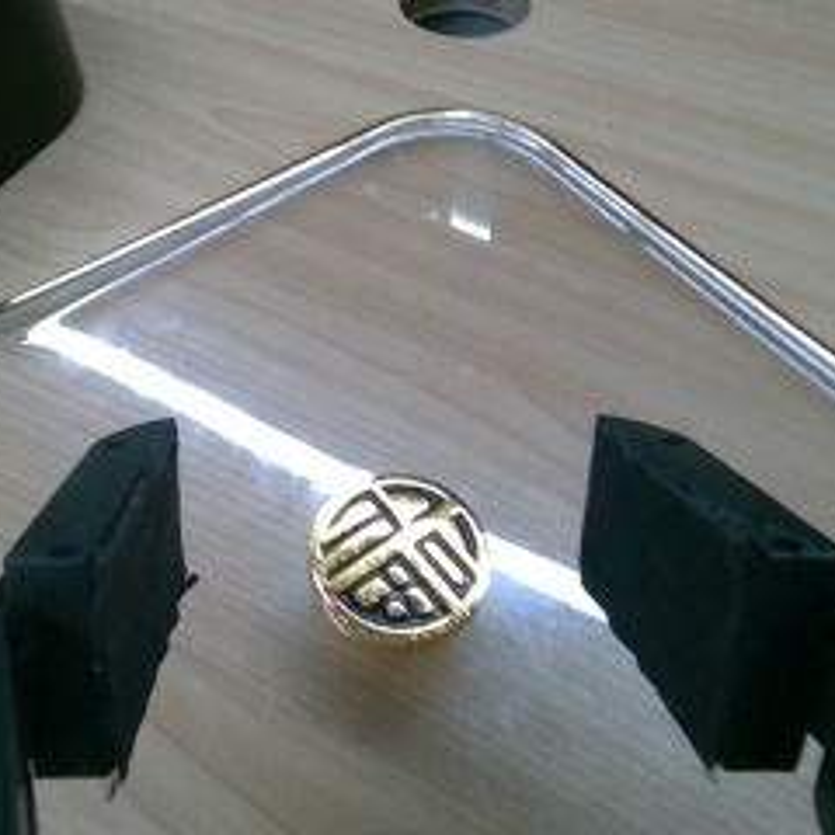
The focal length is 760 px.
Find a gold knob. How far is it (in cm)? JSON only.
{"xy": [401, 561], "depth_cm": 15.5}
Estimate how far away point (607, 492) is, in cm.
9.5
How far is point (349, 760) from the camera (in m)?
0.146
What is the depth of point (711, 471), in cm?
8.4
